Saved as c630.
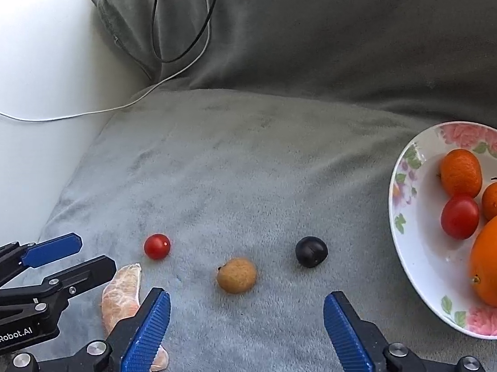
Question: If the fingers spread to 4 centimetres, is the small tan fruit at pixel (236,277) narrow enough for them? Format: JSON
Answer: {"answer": true}

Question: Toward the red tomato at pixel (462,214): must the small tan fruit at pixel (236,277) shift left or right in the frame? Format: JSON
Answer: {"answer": "right"}

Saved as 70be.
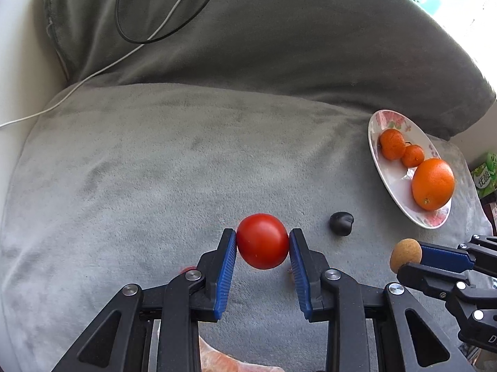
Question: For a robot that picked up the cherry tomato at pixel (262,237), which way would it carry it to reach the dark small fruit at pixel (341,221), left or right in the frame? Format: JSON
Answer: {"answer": "right"}

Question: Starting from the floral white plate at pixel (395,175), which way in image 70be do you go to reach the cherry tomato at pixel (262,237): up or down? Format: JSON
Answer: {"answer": "down"}

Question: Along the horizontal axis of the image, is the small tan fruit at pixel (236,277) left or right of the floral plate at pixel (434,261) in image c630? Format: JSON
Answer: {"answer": "left"}

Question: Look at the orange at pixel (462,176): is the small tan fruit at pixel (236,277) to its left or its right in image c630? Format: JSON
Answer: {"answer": "left"}

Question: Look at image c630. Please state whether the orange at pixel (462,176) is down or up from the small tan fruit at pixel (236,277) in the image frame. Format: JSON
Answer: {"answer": "up"}

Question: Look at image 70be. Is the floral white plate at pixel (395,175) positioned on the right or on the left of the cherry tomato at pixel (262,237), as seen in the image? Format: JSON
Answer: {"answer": "right"}

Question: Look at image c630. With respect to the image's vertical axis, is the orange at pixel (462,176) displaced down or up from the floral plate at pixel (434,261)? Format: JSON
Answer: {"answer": "up"}

